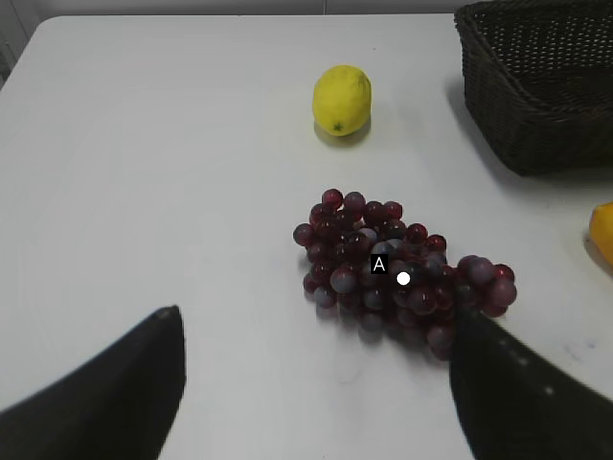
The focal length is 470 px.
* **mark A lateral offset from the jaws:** 6 centimetres right
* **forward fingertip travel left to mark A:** 19 centimetres
